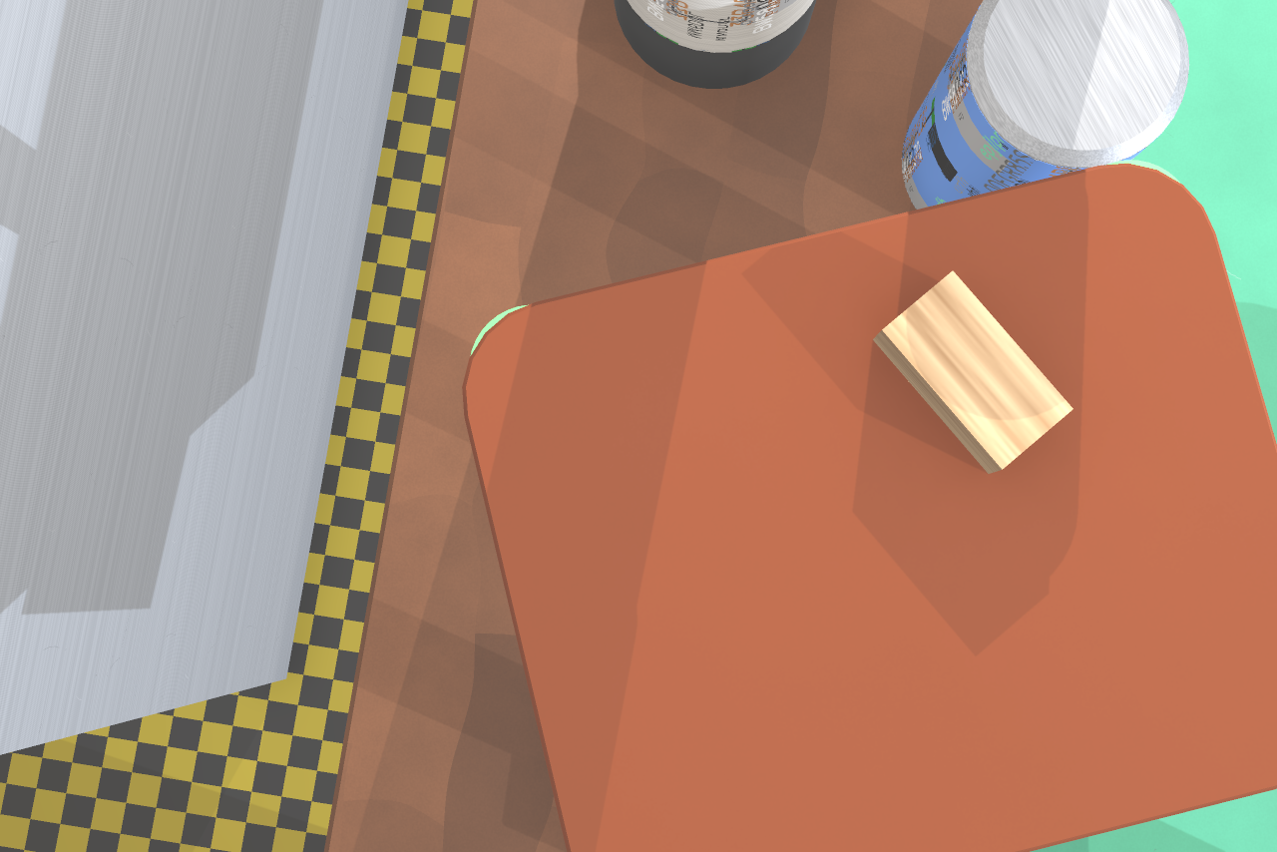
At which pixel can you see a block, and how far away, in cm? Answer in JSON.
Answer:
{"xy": [972, 373], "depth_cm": 34.6}

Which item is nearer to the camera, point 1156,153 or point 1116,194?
point 1116,194

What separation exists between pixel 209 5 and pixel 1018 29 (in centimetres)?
55.8

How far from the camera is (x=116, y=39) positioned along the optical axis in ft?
2.445

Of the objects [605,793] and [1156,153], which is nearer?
[605,793]

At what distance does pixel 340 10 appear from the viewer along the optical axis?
1168mm

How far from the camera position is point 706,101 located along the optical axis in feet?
1.902

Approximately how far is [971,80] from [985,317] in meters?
0.137

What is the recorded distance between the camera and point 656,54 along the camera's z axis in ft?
1.846

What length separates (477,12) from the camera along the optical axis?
583 mm

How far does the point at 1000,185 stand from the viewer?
0.491m

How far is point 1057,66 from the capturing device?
0.455 metres

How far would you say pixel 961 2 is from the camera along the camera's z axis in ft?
1.915

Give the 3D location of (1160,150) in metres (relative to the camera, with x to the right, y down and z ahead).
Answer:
(0.195, -0.103, 0.577)

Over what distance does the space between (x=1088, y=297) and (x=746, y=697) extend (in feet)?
0.402

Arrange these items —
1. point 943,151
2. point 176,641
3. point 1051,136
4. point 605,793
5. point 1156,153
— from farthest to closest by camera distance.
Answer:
1. point 176,641
2. point 1156,153
3. point 943,151
4. point 1051,136
5. point 605,793

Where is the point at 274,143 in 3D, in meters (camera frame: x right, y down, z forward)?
(-0.246, -0.191, 1.047)

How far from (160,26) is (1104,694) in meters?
0.630
